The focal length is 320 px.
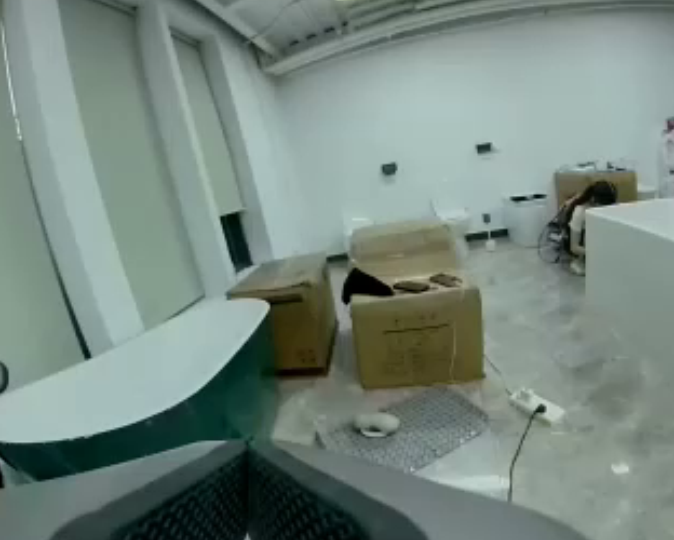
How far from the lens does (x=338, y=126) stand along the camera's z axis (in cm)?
374.9

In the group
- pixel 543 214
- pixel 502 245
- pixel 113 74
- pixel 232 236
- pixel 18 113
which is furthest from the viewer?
pixel 502 245

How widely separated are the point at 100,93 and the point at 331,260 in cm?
320.1

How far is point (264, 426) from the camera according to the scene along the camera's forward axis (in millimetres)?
1192

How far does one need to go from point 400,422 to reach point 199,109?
2533 mm

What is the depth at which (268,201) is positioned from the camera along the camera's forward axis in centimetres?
295.3

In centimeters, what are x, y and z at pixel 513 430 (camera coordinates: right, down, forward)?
(67.6, 57.7, 112.8)

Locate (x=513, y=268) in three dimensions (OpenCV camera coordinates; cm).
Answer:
(150.7, -1.4, 277.2)

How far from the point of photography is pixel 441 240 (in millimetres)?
1737

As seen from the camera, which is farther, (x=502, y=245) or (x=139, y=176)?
(x=502, y=245)

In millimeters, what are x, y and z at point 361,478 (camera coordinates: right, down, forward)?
(9, 57, 83)

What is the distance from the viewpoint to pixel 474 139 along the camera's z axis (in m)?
3.544

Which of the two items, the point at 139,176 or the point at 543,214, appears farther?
the point at 543,214

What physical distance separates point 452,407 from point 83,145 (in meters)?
1.928

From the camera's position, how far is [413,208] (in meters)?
3.873

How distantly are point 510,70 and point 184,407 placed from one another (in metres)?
4.267

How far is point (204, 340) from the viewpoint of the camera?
1.388m

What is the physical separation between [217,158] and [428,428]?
2.373 metres

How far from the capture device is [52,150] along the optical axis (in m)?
0.931

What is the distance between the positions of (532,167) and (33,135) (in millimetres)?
4311

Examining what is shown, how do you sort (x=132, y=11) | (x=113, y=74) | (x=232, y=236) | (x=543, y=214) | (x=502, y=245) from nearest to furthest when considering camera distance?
1. (x=113, y=74)
2. (x=132, y=11)
3. (x=232, y=236)
4. (x=543, y=214)
5. (x=502, y=245)

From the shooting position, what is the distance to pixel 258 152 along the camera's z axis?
2.872m

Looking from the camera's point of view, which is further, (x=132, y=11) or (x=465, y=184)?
(x=465, y=184)
